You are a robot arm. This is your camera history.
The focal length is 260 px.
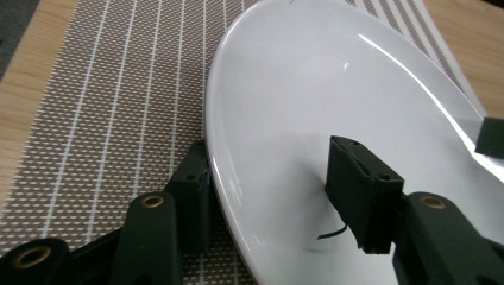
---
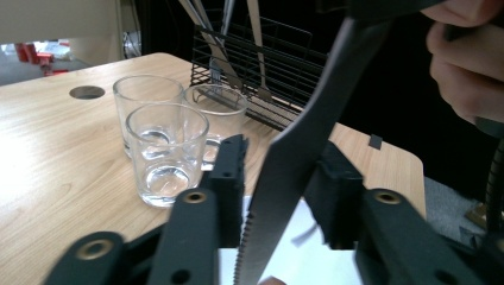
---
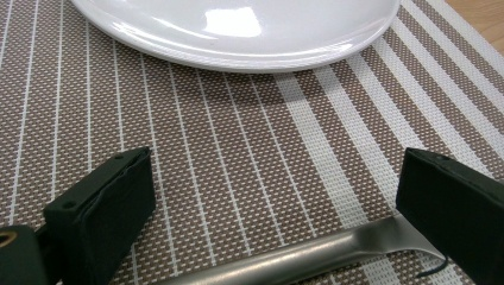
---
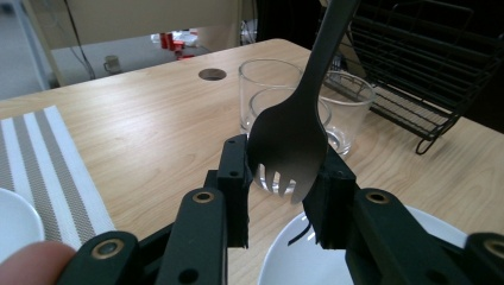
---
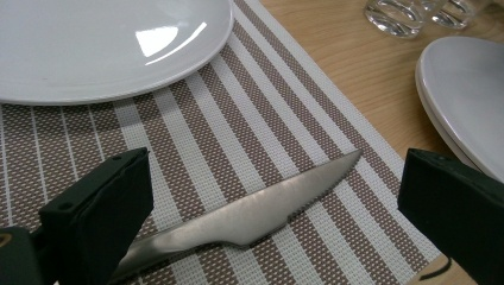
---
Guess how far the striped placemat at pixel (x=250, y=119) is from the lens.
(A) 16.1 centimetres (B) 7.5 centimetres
A
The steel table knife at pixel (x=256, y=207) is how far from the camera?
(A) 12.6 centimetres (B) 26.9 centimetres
A
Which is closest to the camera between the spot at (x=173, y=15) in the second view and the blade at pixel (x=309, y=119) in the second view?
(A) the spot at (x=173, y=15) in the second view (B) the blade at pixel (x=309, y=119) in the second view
B
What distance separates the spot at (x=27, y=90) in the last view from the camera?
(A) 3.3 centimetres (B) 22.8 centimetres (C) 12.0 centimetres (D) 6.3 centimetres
C
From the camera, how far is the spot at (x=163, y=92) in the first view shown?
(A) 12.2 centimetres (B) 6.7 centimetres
A
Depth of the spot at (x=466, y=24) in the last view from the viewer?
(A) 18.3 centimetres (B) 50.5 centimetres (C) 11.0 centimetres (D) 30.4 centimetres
D
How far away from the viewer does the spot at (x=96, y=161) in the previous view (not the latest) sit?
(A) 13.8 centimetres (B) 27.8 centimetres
B
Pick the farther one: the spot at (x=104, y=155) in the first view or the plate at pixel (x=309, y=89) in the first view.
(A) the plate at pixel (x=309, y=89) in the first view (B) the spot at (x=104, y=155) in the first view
A
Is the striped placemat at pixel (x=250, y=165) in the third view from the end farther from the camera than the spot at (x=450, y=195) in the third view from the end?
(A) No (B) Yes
B
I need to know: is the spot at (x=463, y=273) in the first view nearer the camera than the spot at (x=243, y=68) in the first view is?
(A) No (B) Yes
B
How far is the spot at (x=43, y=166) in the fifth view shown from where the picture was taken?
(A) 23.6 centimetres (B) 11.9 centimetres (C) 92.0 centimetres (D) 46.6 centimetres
B
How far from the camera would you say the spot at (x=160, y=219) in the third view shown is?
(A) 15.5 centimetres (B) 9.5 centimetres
B
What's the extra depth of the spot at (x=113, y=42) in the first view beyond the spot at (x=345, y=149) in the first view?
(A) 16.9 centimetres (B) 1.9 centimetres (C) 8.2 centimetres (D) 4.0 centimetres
D
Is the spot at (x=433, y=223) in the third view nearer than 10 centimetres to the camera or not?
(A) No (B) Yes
B
